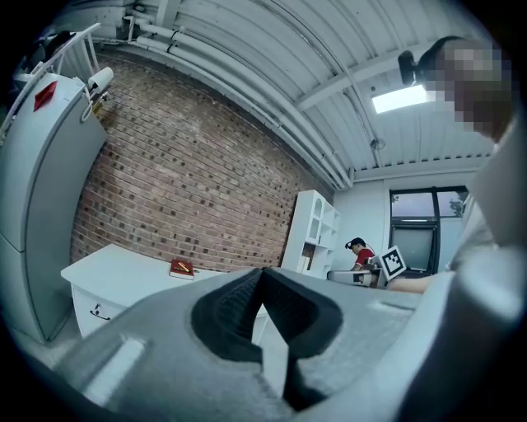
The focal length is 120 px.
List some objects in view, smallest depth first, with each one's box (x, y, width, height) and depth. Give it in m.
red book: [169, 259, 25, 20], 0.773 m
white bookshelf: [281, 190, 59, 89], 1.570 m

